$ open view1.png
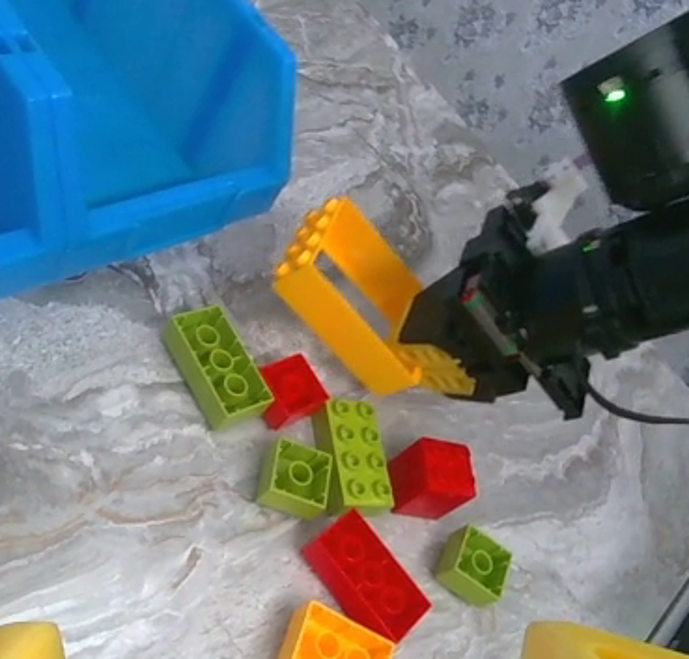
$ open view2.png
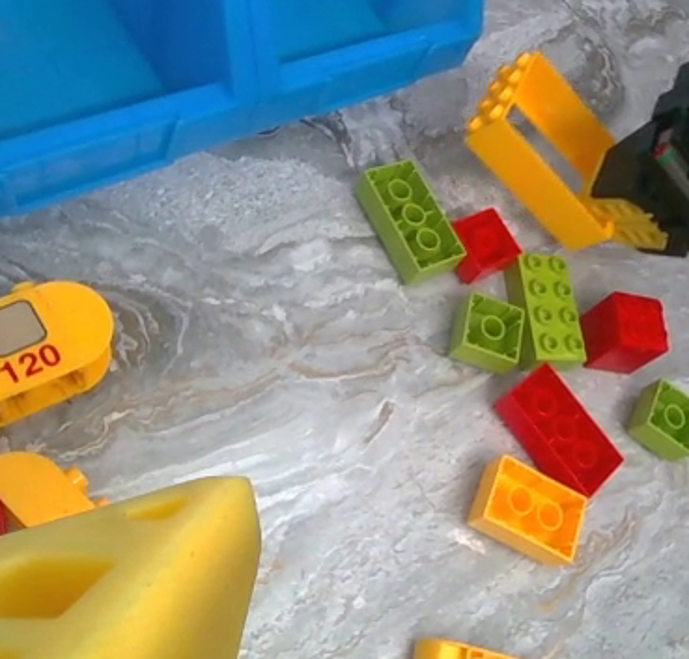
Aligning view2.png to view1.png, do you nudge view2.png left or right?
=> left
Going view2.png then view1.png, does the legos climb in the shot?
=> no
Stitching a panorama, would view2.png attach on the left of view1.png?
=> yes
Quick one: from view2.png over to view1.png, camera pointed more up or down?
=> up
